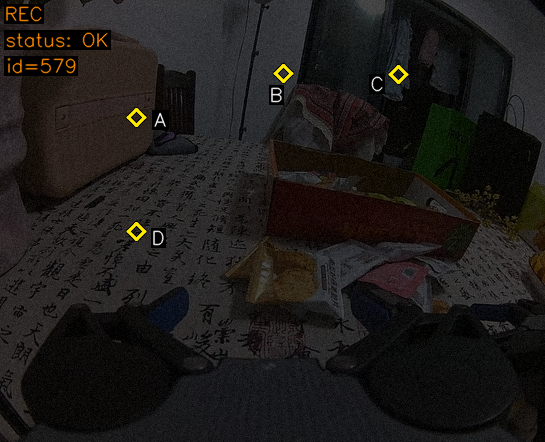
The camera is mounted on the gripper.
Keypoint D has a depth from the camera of 25.8 centimetres.
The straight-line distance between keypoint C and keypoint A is 271.4 centimetres.
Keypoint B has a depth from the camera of 166.2 centimetres.
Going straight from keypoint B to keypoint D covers 183.3 centimetres.
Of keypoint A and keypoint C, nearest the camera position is keypoint A.
